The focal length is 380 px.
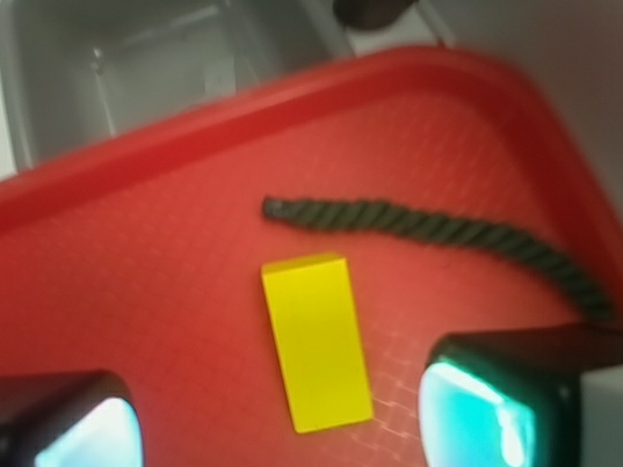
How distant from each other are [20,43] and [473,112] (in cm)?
24.6

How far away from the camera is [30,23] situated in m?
0.21

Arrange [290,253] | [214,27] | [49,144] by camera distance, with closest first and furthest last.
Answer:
[290,253] < [49,144] < [214,27]

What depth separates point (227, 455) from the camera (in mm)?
130

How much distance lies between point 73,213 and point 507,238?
0.603 feet

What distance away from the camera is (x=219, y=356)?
0.14 meters

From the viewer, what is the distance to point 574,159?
0.16 metres

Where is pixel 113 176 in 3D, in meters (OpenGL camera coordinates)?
(-0.084, 0.024, -0.156)

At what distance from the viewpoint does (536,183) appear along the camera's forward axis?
170 millimetres

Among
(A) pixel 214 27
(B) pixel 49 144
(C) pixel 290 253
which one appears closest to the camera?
(C) pixel 290 253

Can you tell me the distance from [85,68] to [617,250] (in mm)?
313

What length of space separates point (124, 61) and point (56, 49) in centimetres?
4.3

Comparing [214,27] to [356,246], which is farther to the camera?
[214,27]

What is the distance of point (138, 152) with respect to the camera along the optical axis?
0.508 ft

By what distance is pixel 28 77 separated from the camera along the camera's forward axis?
7.60 inches

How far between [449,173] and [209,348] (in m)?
0.13

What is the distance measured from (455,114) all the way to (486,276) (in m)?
0.08

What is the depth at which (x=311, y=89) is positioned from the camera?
16.9cm

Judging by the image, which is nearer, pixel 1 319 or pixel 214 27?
pixel 1 319

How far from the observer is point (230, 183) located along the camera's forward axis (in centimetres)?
16.4

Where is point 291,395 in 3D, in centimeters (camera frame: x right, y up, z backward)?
(-0.7, -5.7, -13.1)

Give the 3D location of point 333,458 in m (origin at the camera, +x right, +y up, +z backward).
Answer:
(0.008, -0.081, -0.132)

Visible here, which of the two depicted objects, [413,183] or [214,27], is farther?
[214,27]
